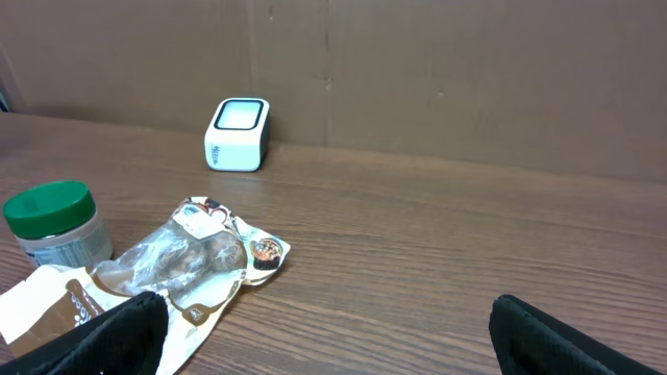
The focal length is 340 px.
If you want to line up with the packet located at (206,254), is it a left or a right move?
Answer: left
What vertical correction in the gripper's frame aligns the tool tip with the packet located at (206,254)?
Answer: 4.9 inches down
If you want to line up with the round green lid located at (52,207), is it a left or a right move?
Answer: left
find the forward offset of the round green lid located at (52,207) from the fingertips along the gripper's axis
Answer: 7.5 inches
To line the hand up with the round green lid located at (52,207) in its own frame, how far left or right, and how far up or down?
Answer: 9.9 inches left, 2.8 inches down
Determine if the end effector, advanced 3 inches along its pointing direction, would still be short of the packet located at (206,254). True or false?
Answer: true
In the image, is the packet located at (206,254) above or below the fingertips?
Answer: above
